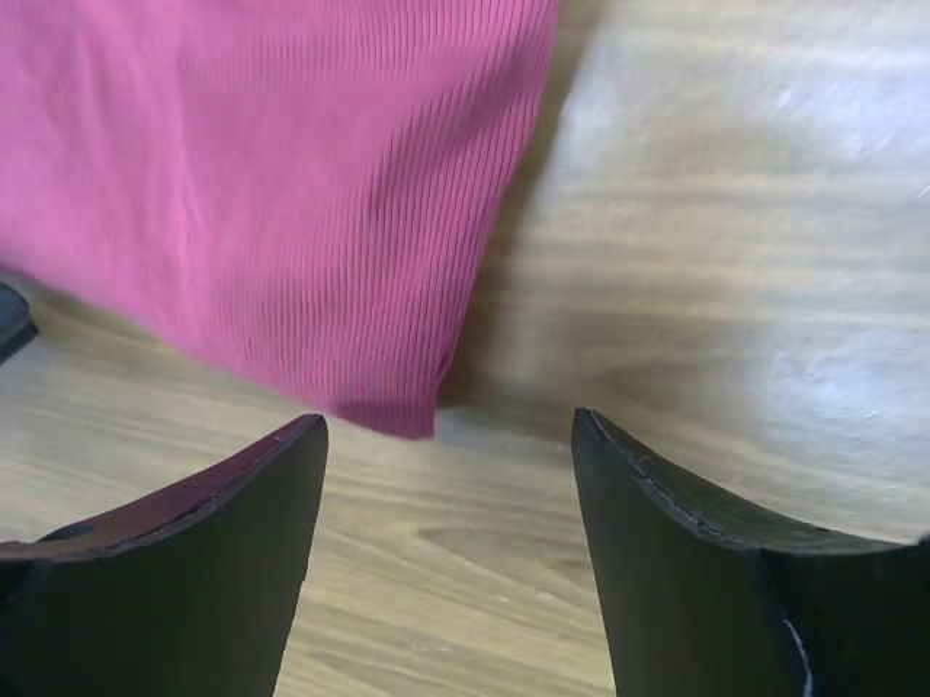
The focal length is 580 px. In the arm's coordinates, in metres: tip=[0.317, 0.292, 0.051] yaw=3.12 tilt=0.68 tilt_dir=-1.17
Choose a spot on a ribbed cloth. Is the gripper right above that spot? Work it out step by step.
Ribbed cloth: pixel (266, 180)
Going straight down, the gripper lands at: (474, 399)
Gap right in the picture ≈ -0.050 m
Gap up in the picture ≈ 0.062 m
Picture right, in the arm's axes = (cos(yaw), sin(yaw)) = (cos(3.12), sin(3.12)) = (-1.000, 0.022)
Picture up, in the arm's axes = (-sin(yaw), cos(yaw)) = (-0.022, -1.000)
Move = gap right * picture right + gap up * picture up = -0.050 * (-1.000, 0.022) + 0.062 * (-0.022, -1.000) = (0.049, -0.063) m
Target = tip + move = (0.317, 0.292) + (0.049, -0.063) = (0.366, 0.229) m
Length of the move = sqrt(0.049^2 + (-0.063)^2) = 0.080 m
Lined up (within 0.02 m)? 0.080 >= 0.02, so no
